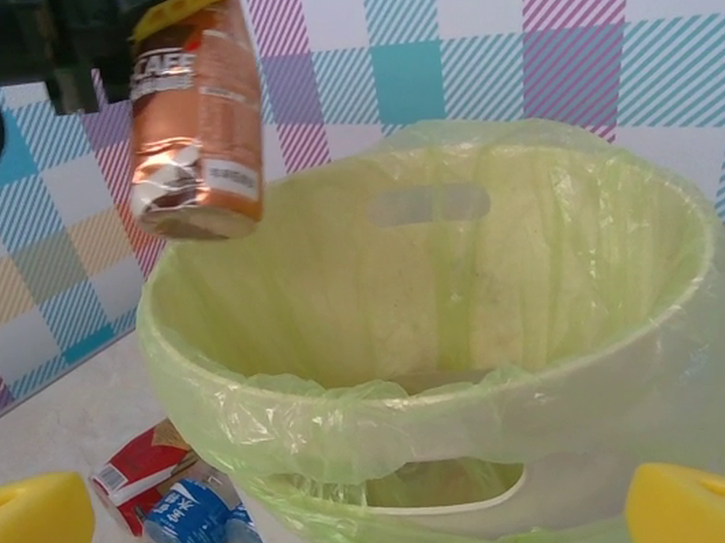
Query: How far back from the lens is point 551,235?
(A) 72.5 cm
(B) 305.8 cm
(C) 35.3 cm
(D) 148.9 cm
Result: (C)
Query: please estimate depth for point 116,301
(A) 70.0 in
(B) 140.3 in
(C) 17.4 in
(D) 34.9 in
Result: (D)
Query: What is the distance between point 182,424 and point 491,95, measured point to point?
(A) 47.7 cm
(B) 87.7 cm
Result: (A)
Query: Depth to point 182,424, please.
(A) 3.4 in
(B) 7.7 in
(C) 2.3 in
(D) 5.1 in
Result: (B)
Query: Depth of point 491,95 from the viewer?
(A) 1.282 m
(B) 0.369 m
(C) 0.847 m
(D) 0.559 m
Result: (D)
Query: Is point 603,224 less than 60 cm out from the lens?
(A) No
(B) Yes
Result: (B)
